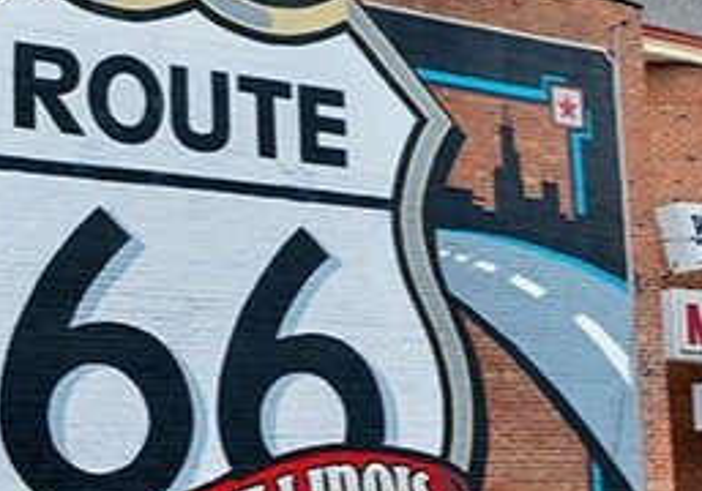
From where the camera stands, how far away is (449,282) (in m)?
18.2

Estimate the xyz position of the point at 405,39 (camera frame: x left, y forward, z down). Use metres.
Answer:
(-0.59, 18.40, -2.22)

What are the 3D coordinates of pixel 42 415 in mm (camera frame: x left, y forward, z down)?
(2732, 15067, 1512)

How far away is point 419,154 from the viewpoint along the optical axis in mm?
18213

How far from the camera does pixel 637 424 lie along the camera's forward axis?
64.0 feet

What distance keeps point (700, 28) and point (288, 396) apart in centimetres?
1140

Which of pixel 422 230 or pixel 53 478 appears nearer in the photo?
pixel 53 478

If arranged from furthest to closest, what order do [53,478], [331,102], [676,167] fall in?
[676,167], [331,102], [53,478]

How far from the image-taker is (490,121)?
18985 millimetres

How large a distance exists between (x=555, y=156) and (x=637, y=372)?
2.68m

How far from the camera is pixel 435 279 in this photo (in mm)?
18055

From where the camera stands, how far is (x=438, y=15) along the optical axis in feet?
61.6

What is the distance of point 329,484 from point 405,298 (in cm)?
217

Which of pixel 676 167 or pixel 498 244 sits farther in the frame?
pixel 676 167

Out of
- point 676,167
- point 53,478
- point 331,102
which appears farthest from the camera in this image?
point 676,167

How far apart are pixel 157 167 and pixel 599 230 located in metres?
5.81

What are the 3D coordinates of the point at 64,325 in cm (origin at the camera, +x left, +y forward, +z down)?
(259, 1537, 73)

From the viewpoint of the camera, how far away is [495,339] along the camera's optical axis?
18.4m

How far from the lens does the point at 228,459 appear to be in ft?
53.1

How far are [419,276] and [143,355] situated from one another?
3450mm

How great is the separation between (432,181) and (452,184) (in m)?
0.29

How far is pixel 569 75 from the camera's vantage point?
19807 millimetres
